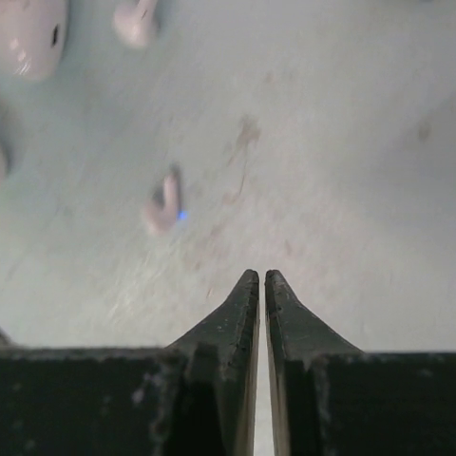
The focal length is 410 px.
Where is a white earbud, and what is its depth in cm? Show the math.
Position in the image: (134, 24)
Endpoints: (113, 24), (156, 24)
Span in pixels = 156 − 113 = 43 px
Physical span ≈ 1.8 cm
Distance = focal length × physical span / span in pixels = 410 × 1.8 / 43 = 17.2 cm
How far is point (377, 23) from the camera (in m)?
0.143
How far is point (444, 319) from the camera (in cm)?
17.9
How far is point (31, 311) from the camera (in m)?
0.288
